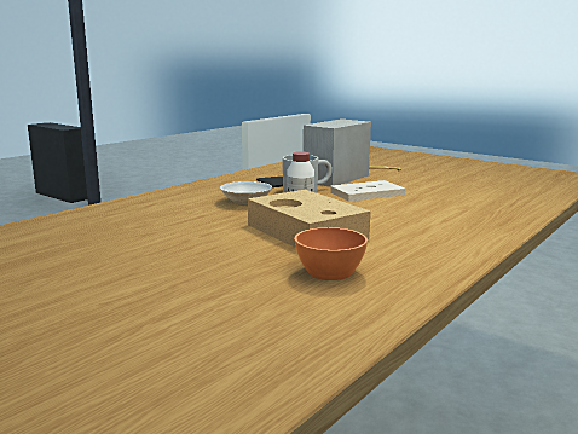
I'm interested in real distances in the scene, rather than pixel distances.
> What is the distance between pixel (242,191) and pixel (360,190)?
around 9.0 in
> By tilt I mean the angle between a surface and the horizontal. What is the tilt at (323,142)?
around 90°
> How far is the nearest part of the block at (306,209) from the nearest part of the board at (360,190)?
around 4.8 in
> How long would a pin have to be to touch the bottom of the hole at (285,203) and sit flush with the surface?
around 0.4 in
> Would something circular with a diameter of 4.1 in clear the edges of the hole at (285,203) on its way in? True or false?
false
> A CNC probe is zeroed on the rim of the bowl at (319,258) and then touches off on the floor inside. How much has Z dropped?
around 1.7 in
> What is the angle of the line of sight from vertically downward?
around 74°
